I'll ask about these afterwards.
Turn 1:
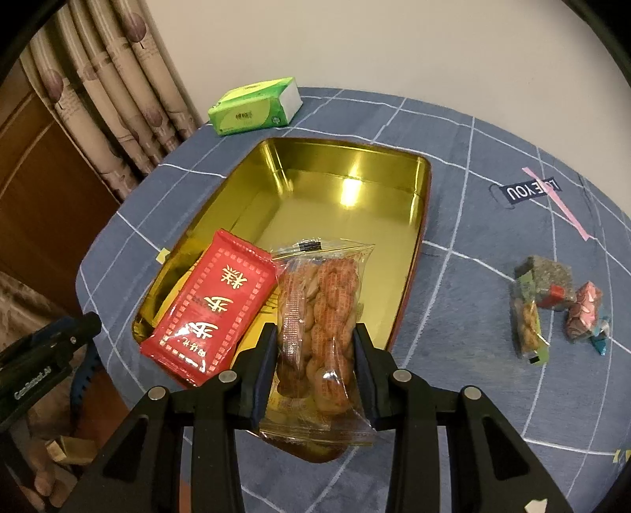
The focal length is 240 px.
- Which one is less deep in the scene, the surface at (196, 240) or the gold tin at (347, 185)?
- the surface at (196, 240)
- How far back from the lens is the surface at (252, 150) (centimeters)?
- ~22.8 cm
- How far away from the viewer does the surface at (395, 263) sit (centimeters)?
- ~19.2 cm
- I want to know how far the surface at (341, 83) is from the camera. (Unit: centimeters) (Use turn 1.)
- ~38.2 cm
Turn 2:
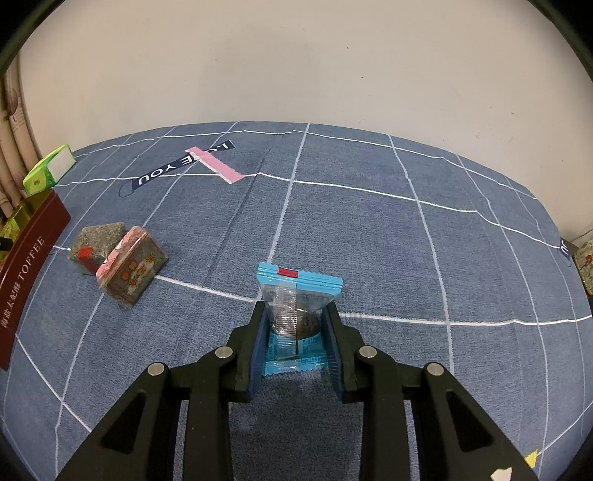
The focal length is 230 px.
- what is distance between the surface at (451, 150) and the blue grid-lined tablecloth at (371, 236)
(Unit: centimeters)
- ~29.1 cm
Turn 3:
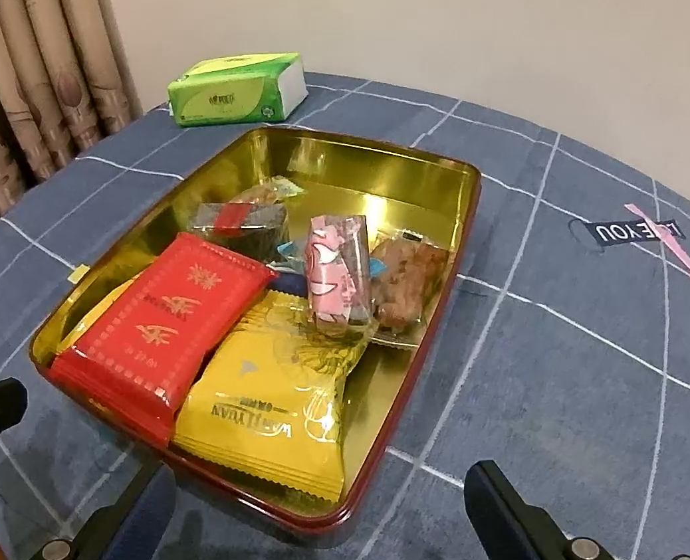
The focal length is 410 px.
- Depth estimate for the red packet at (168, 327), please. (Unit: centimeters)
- ~16.7 cm
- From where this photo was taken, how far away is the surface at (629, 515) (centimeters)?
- ~14.3 cm
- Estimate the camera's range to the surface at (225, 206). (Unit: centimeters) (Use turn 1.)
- ~22.0 cm
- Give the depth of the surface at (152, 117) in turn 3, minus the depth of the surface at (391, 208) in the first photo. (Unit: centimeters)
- 26.6 cm
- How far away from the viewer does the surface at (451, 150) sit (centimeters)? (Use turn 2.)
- ~29.6 cm
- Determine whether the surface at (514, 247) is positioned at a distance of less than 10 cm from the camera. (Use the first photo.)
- no
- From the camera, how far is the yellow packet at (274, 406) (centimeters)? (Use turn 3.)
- ~15.4 cm
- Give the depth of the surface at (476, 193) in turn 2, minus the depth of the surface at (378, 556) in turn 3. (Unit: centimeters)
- 8.5 cm
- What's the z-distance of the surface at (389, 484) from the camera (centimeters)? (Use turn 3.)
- ~16.4 cm
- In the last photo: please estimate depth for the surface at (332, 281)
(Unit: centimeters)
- ~16.9 cm
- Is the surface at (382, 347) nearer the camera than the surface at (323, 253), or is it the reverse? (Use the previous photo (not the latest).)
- the surface at (382, 347)
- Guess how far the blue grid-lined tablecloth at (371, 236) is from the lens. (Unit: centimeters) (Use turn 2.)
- ~17.0 cm
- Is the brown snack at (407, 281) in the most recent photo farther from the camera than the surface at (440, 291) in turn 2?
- yes
